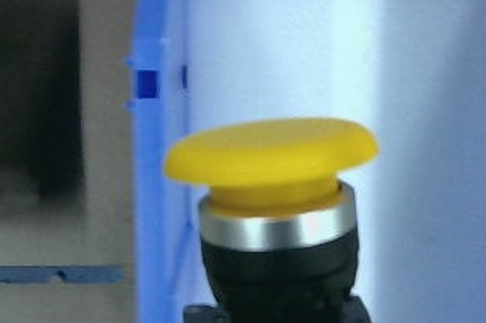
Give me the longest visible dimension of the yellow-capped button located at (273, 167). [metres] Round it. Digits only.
0.04
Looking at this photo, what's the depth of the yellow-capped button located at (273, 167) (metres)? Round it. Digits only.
0.14
